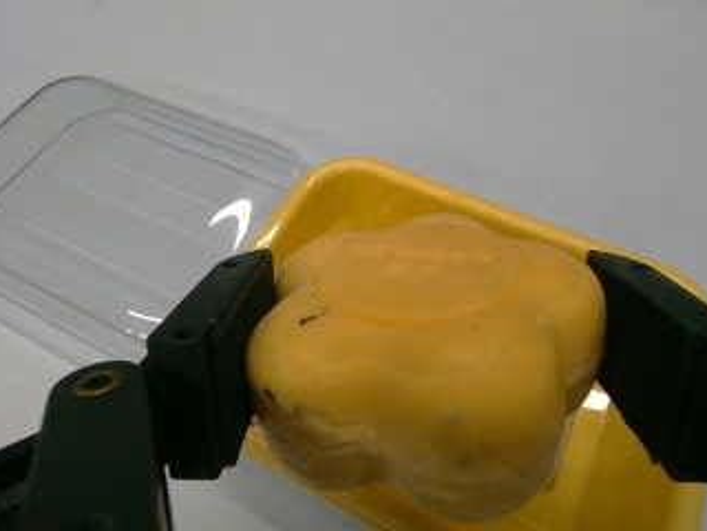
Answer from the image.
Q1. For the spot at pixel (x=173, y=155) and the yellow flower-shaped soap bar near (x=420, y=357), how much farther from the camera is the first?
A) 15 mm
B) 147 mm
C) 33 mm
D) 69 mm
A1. B

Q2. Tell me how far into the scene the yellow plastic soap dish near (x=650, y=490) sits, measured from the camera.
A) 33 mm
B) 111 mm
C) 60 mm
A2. B

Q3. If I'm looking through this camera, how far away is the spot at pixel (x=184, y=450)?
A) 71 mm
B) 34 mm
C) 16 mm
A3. A

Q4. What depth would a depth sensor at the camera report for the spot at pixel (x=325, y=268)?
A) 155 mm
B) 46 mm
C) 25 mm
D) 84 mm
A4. D

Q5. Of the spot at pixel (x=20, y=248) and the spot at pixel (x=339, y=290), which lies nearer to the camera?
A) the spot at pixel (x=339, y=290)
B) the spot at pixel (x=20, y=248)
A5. A

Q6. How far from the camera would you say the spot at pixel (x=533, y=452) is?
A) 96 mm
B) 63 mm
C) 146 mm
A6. B

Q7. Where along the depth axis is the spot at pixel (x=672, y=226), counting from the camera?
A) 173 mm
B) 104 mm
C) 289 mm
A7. A

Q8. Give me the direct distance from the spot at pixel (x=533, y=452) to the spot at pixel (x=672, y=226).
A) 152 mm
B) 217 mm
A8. A

